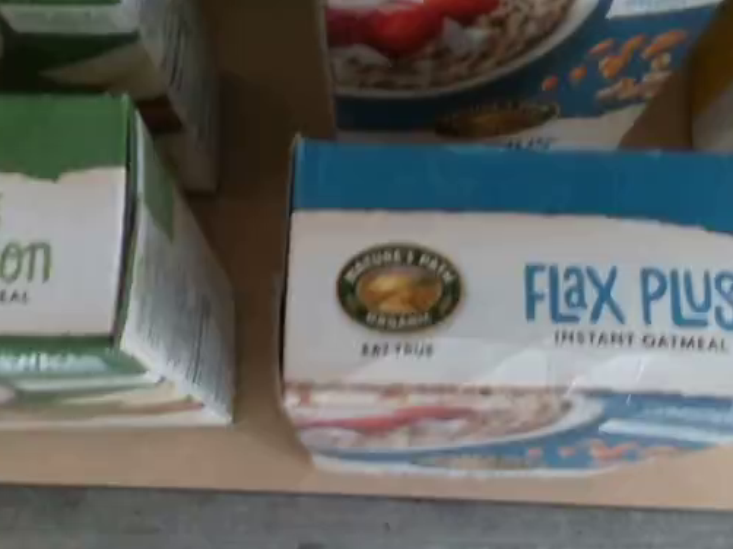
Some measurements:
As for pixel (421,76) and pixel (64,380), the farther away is pixel (421,76).
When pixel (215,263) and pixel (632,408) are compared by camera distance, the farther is pixel (215,263).
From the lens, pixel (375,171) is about 21.3 cm away.
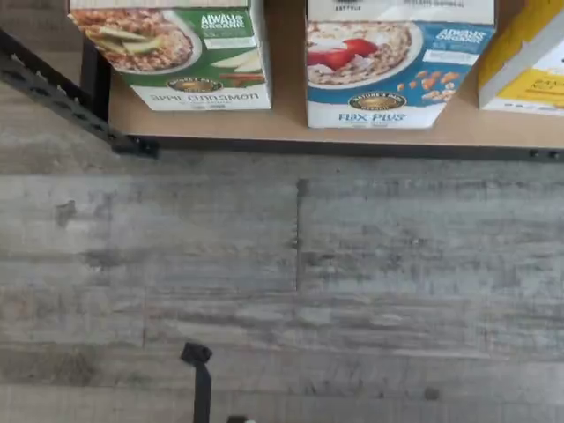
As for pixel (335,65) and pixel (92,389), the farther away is pixel (92,389).
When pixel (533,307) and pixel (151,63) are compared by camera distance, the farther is pixel (533,307).
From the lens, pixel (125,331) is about 62.8 cm away.
